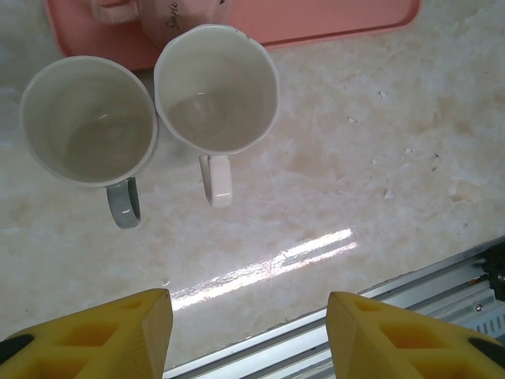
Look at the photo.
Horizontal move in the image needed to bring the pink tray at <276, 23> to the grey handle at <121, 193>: left.
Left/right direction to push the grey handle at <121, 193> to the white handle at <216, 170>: right.
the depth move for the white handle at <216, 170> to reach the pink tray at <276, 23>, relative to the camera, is farther
